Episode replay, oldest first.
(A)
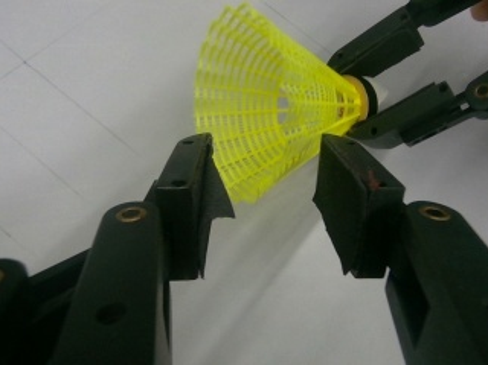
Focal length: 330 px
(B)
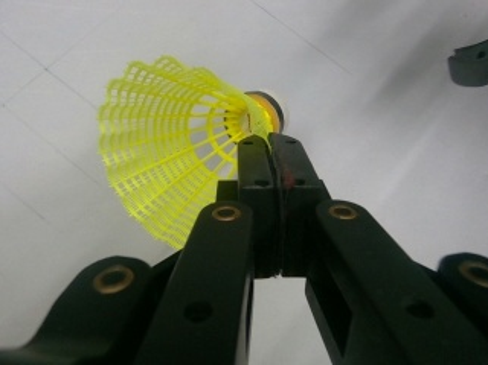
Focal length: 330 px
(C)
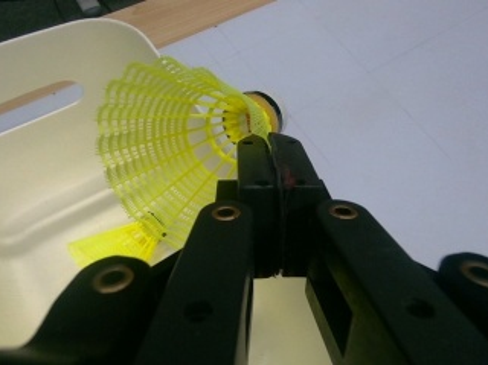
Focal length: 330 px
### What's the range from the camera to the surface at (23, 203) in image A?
roughly 14.4 cm

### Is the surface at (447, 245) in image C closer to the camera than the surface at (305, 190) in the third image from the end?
no

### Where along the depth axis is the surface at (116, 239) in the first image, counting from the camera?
roughly 6.8 cm

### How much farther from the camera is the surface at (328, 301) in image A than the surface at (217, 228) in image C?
7.6 cm

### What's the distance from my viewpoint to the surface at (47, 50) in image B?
roughly 19.1 cm

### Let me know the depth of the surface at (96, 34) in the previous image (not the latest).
roughly 19.8 cm

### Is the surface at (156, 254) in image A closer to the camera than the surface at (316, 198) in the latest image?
yes

